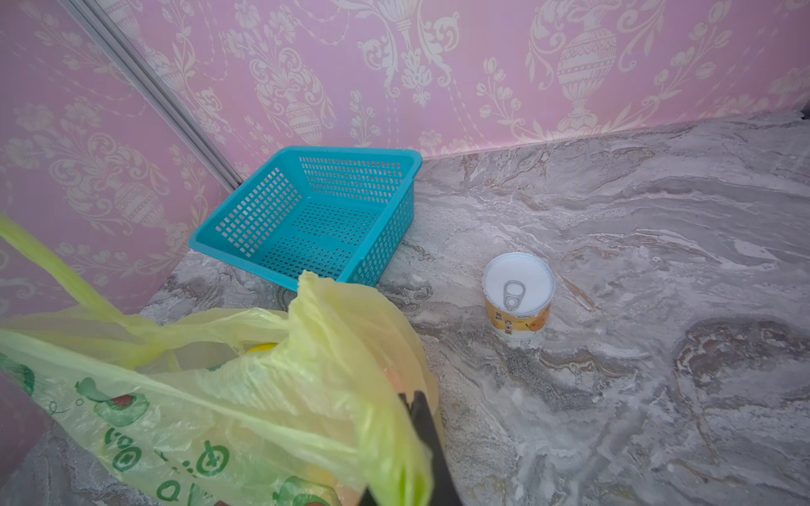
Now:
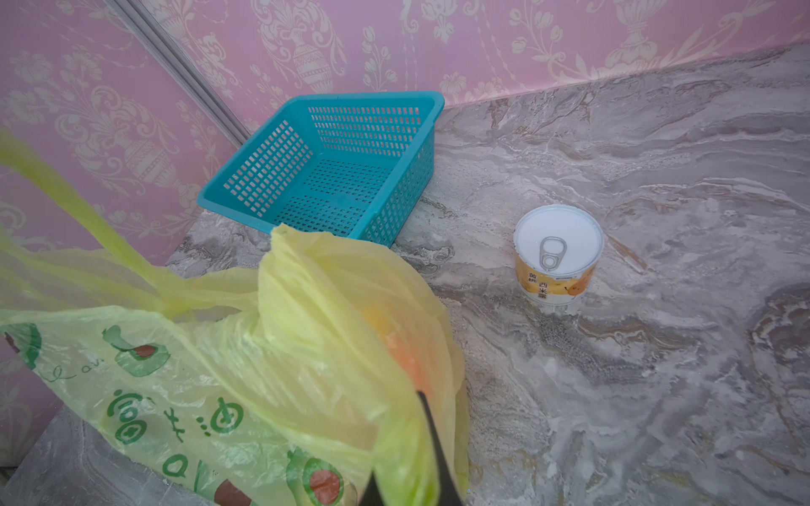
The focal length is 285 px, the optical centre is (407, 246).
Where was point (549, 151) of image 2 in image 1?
[513, 202]
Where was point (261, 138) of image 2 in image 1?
[253, 184]
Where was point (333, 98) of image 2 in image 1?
[322, 150]
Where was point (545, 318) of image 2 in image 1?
[511, 352]
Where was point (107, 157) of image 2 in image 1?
[97, 199]
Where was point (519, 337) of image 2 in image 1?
[490, 370]
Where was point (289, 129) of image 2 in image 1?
[280, 176]
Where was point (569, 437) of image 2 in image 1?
[534, 461]
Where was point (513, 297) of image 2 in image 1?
[484, 333]
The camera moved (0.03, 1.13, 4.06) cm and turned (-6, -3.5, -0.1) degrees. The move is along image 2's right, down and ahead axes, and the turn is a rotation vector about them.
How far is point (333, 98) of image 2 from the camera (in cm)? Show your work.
Match in image 1: (322, 150)
Lens distortion: small, but non-square pixels can throw off triangulation
Depth by eye ~ 49.1 cm
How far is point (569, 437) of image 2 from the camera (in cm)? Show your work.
Match in image 1: (534, 461)
Lens distortion: small, but non-square pixels can throw off triangulation
Depth by eye ~ 23.5 cm
